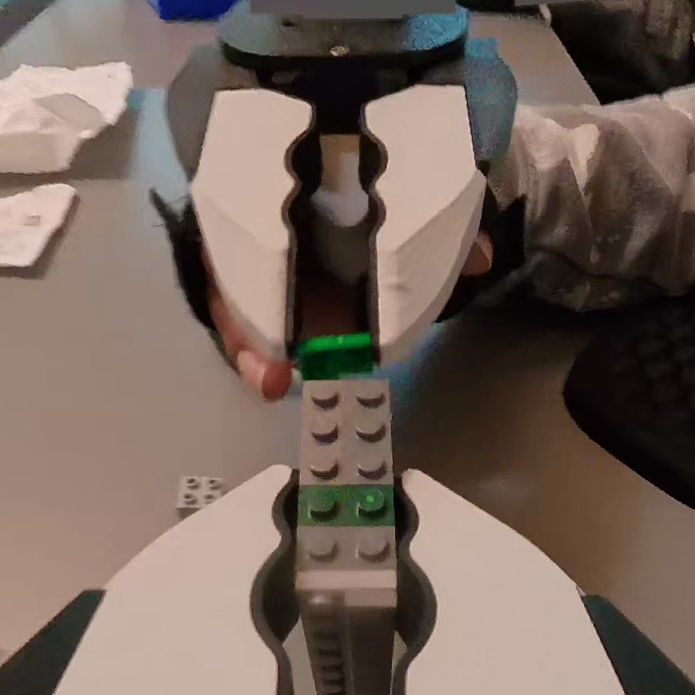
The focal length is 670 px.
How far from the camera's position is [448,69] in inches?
8.39

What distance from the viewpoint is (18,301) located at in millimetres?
365

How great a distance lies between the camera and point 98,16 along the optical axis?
0.84 metres

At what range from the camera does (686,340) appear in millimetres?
331

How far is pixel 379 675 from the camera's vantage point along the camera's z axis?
11.4 centimetres

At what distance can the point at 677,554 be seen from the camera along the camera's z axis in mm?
246

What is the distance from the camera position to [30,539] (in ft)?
0.78

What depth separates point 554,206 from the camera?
328 millimetres

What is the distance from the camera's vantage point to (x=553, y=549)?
245mm
